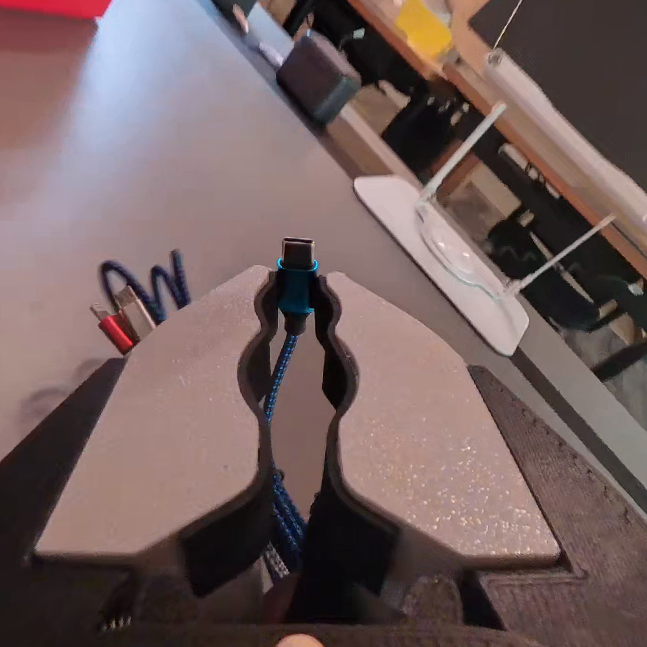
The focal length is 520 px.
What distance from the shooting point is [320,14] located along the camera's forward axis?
1833 mm

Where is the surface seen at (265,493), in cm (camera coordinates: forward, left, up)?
(7.3, 0.8, -2.3)

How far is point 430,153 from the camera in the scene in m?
2.06

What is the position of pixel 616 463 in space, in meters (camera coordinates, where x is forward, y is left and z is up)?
(0.507, -0.272, -0.129)

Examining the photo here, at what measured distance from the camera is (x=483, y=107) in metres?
1.64

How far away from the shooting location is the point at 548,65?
0.45 meters

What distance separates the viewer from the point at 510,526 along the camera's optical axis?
7.0 centimetres

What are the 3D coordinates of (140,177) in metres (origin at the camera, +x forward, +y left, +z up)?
(0.296, 0.107, 0.086)

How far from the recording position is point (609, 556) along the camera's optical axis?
0.219 feet

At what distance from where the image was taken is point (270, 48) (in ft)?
1.92

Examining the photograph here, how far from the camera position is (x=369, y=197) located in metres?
0.51

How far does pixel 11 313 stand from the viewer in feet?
0.63
